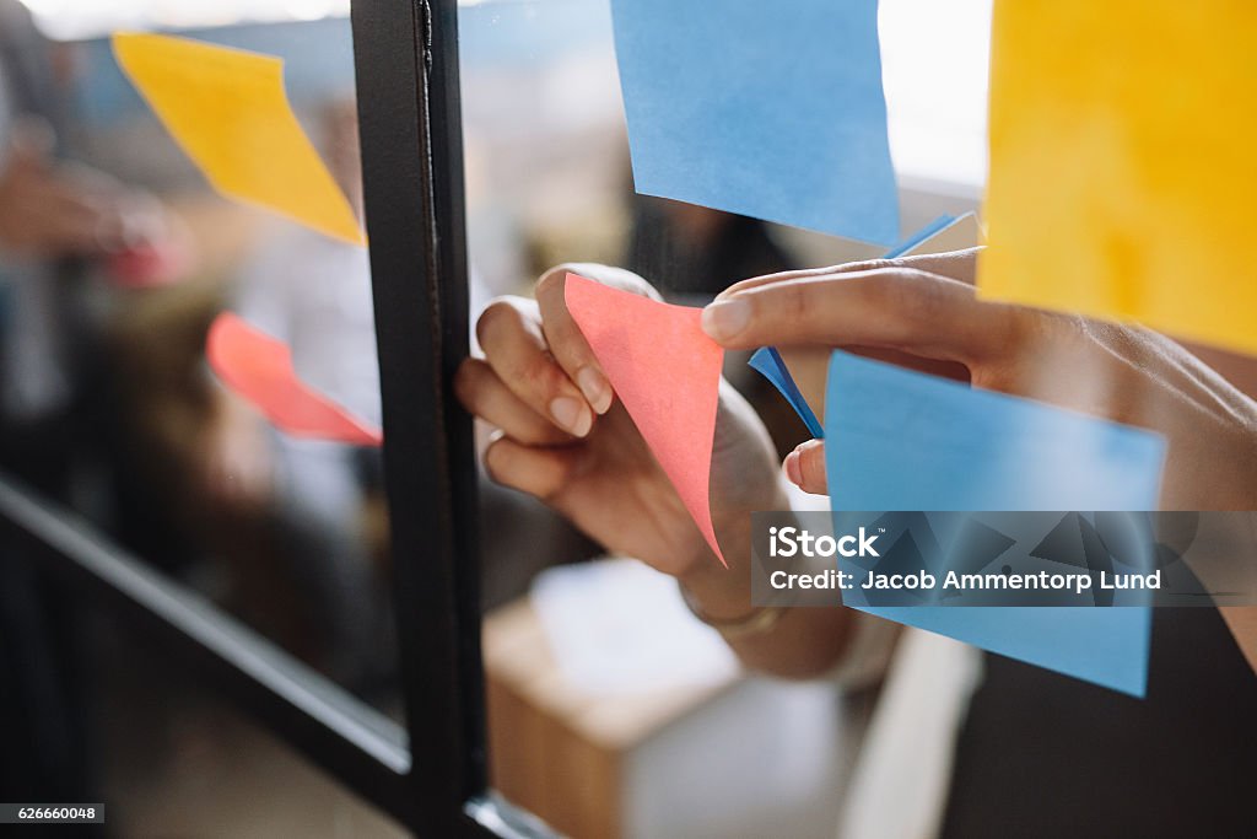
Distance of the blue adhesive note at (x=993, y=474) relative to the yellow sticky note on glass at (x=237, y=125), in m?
0.249
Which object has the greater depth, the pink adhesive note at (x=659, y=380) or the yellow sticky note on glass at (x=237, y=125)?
yellow sticky note on glass
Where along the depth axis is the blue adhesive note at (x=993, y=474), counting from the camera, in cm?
25.3
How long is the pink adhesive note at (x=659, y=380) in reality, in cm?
7.5
